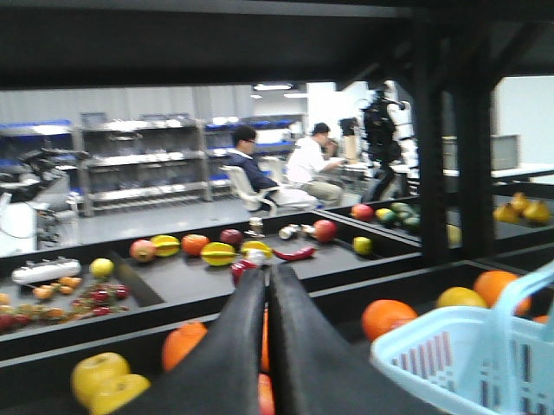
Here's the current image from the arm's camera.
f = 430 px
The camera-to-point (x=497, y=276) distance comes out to 84.8 centimetres.
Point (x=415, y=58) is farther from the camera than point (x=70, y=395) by 26.7 centimetres.
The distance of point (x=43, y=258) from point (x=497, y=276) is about 129.1 centimetres.
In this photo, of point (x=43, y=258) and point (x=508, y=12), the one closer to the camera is point (x=508, y=12).
